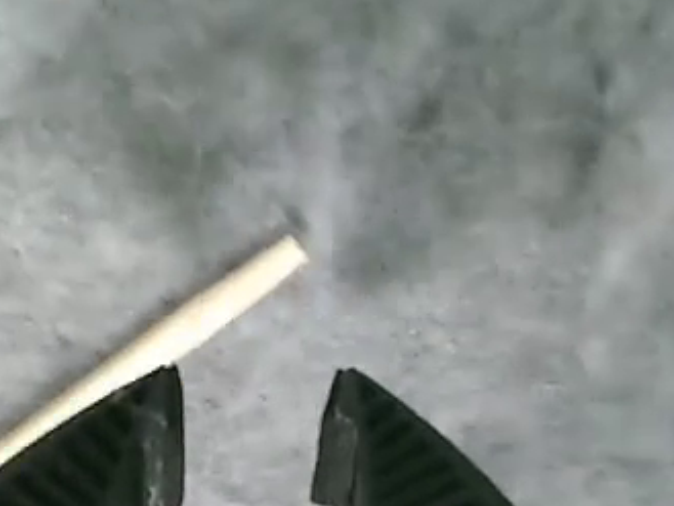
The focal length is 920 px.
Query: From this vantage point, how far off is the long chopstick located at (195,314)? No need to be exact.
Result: 14 centimetres.
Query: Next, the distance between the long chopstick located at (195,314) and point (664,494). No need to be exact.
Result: 8 centimetres.
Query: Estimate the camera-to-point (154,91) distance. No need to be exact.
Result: 13 centimetres.
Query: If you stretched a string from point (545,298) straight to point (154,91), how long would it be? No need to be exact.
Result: 7 centimetres.
